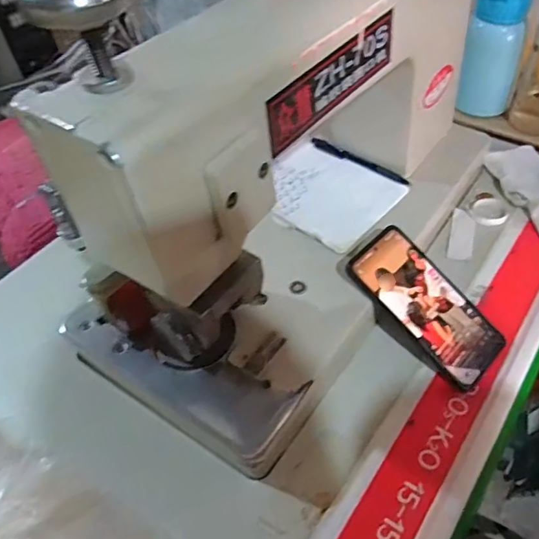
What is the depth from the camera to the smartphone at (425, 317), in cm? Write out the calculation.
Opposite edges: (362, 247), (484, 374)
Real size across the view ≈ 17.2 cm
Size in pixels = √((484 − 362)² + (374 − 247)²) = 176 px
Focal length ≈ 510 px
Distance = focal length × real size / size in pixels = 510 × 17.2 / 176 = 49.8 cm
